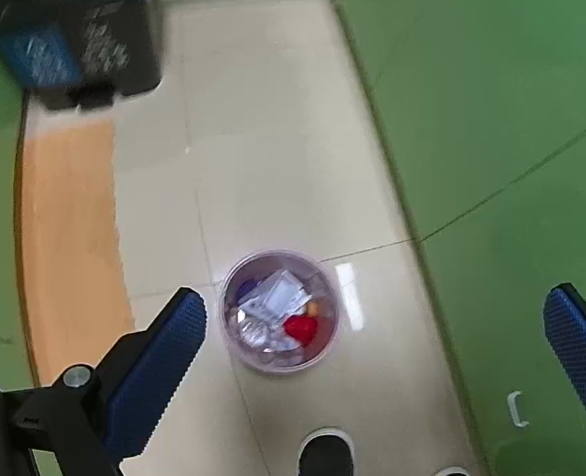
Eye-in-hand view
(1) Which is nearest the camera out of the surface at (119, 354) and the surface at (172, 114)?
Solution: Looks like the surface at (119, 354).
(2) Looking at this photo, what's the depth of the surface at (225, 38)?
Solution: Roughly 40.3 in.
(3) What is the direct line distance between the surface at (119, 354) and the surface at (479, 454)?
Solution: roughly 39.5 in
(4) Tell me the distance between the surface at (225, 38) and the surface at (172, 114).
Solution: Straight line: 10.8 in.
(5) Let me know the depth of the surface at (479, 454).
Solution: That's 32.1 in.
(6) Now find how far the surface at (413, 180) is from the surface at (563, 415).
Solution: Looks like 22.6 in.
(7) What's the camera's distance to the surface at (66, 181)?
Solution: I'd estimate 34.8 in.
